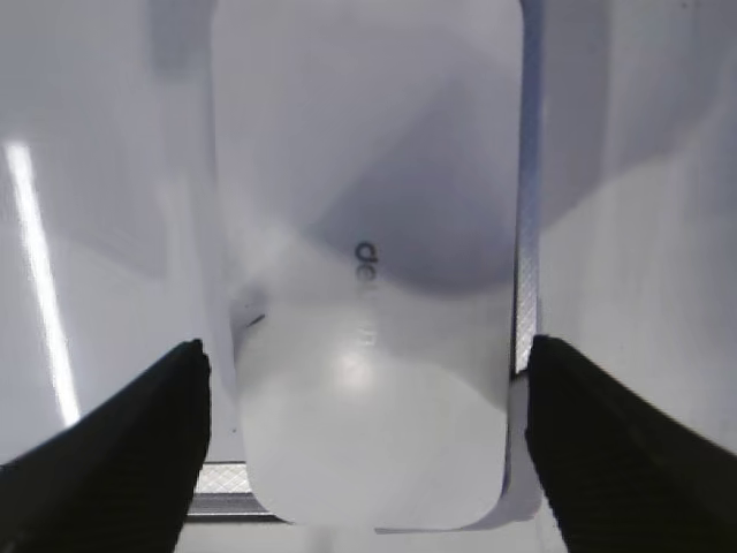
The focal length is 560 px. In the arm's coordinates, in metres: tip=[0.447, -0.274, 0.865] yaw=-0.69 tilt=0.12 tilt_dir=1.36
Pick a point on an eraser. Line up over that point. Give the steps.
Eraser: pixel (369, 254)
Where the gripper would land: (366, 370)
Error right in the picture ≈ 0.000 m
Error up in the picture ≈ 0.026 m
Picture right, in the arm's axes = (cos(yaw), sin(yaw)) = (cos(-0.69), sin(-0.69)) = (0.771, -0.637)
Picture up, in the arm's axes = (-sin(yaw), cos(yaw)) = (0.637, 0.771)
Move = error right × picture right + error up × picture up = 0.000 × (0.771, -0.637) + 0.026 × (0.637, 0.771) = (0.017, 0.020) m
New position = tip + move = (0.447, -0.274) + (0.017, 0.020) = (0.464, -0.254) m
Distance to move = √(0.017² + 0.020²) = 0.026 m
Lined up before moving (within 0.02 m)? 0.026 ≥ 0.02, so no
